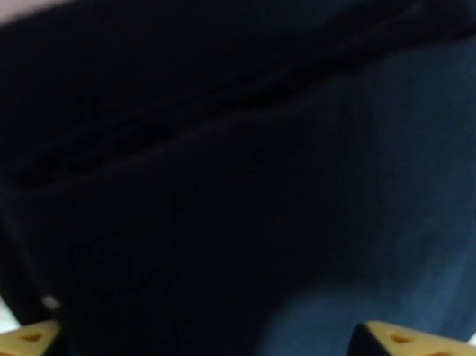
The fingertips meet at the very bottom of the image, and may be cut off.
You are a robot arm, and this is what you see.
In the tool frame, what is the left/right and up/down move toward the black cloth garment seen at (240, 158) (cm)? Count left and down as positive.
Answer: (-0.5, -4.0)
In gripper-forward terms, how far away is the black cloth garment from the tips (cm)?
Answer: 2.8
